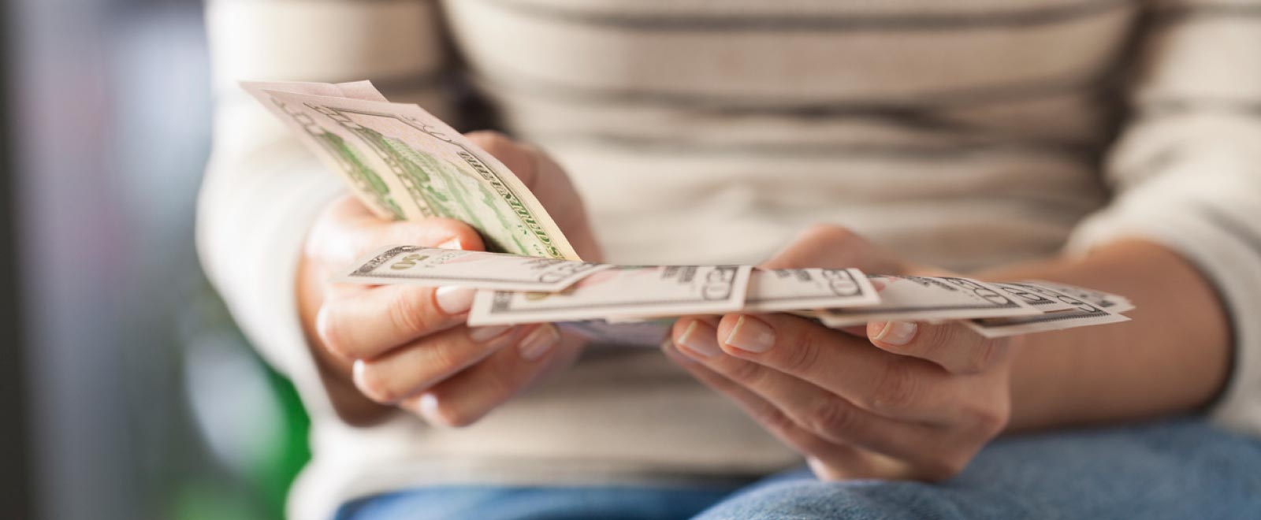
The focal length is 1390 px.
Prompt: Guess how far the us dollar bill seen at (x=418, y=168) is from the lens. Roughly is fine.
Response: roughly 46 centimeters

